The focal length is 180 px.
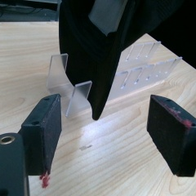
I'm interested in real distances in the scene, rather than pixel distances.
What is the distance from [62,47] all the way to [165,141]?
0.230 meters

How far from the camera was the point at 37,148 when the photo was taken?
2.83 inches

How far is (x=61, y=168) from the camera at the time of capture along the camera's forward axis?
21.5 centimetres

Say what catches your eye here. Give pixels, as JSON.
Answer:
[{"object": "clear stand", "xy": [73, 86]}]

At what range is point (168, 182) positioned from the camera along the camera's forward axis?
0.252 metres

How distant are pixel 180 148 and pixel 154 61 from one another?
0.459 meters

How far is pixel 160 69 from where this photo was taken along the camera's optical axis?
381 mm

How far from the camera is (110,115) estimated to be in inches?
11.96

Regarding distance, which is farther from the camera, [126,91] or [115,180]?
[126,91]

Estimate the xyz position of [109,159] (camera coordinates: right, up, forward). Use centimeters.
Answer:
(1.6, -8.5, 24.5)

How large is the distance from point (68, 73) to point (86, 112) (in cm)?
7.1

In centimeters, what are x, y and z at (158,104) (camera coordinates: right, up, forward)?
(3.1, -0.4, 9.4)

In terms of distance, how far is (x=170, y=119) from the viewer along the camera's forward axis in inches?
3.27

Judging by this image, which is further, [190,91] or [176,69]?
[176,69]

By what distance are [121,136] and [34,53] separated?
0.237 metres

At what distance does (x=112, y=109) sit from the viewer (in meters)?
0.315

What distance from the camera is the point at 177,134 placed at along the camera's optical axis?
78mm

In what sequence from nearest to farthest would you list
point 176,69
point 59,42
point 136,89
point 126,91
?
point 59,42 → point 126,91 → point 136,89 → point 176,69
